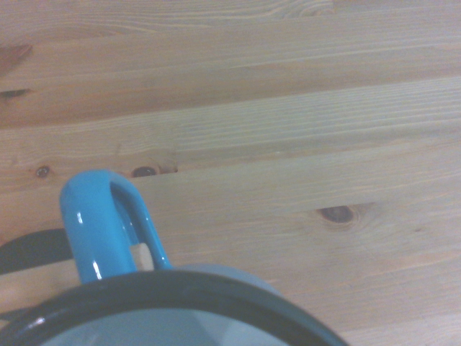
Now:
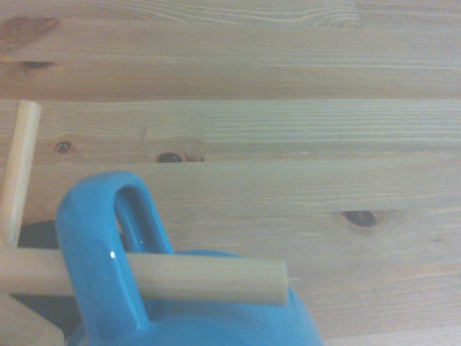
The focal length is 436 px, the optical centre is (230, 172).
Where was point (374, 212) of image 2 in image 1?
[350, 207]
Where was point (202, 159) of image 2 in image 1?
[176, 170]
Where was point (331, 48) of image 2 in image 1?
[304, 40]
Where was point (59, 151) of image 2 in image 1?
[39, 175]
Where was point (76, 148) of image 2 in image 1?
[55, 171]
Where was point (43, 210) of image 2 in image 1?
[27, 234]
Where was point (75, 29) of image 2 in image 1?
[48, 53]
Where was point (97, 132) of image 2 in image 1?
[74, 153]
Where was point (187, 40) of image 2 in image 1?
[156, 50]
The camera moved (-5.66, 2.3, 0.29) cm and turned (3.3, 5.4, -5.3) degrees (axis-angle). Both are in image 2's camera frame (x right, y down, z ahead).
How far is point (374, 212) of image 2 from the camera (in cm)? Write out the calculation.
Match in image 1: (350, 207)
Lens distortion: small
Corrected for the turn = (350, 207) rotated by (-3.3, -5.4, 5.3) degrees = (303, 240)
Parallax in x = 303 - 374 = -71 px
Pixels from centre = 303 - 230 = 73 px
Depth = (focal length × move right - pixels from centre × move ahead) / parallax = (436 × (-5.66) - 73 × 0.29) / (-71) = (-2467.76 - 21.17) / (-71) = -2488.93 / (-71) = 35.1 cm
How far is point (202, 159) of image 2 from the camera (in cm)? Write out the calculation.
Match in image 1: (176, 170)
Lens distortion: small
Corrected for the turn = (176, 170) rotated by (-3.3, -5.4, 5.3) degrees = (133, 188)
Parallax in x = 133 - 202 = -69 px
Pixels from centre = 133 - 230 = -97 px
Depth = (focal length × move right - pixels from centre × move ahead) / parallax = (436 × (-5.66) - (-97) × 0.29) / (-69) = (-2467.76 - (-28.13)) / (-69) = -2439.63 / (-69) = 35.4 cm
